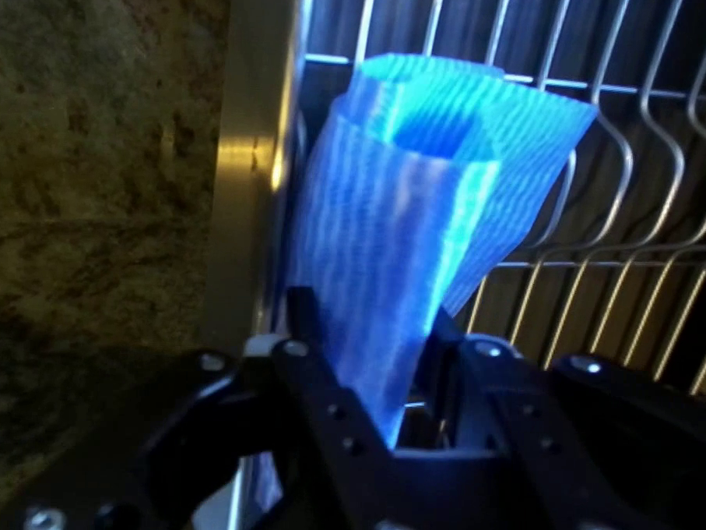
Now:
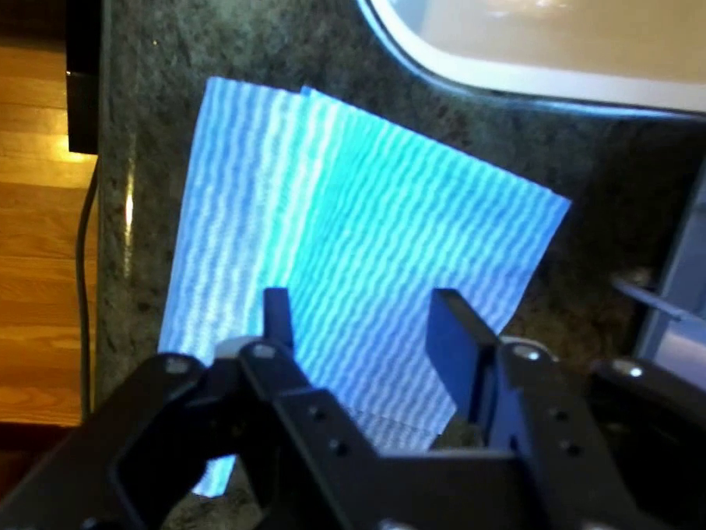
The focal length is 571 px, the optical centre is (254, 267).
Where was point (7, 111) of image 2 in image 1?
out of view
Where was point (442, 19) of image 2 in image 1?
out of view
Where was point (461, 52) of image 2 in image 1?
out of view
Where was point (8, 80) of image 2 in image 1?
out of view
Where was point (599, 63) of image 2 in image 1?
out of view
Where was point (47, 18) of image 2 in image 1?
out of view
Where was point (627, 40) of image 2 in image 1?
out of view
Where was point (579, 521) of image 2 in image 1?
on the gripper
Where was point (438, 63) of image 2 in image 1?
out of view
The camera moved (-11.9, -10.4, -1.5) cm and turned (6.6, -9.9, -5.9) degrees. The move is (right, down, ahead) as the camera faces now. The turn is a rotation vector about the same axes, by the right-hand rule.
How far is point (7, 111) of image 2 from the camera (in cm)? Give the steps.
Match in image 1: out of view, so can't triangulate
Depth by eye ≈ 110.1 cm
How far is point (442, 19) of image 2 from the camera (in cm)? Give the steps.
Match in image 1: out of view, so can't triangulate
Depth by eye ≈ 23.4 cm
